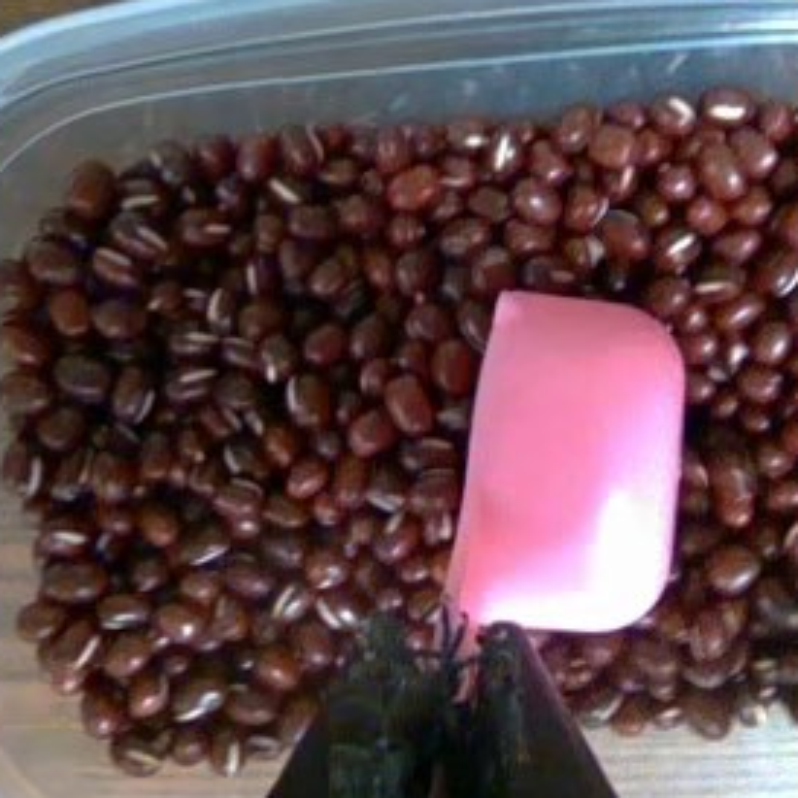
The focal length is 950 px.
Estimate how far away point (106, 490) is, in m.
0.135
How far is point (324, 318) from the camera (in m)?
0.138
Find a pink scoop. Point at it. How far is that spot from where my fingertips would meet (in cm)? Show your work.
Where the fingertips would meet: pixel (458, 669), depth ≈ 9.5 cm
Pink scoop: pixel (575, 441), depth ≈ 10.7 cm
Forward = object depth - fingertip depth = 10.7 - 9.5 = 1.2 cm
Right of the fingertips ≈ 1.3 cm
Down from the fingertips ≈ -2.1 cm
Distance = √(forward² + right² + down²) = √(1.2² + 1.3² + (-2.1)²) = 2.7 cm
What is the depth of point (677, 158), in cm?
13.5
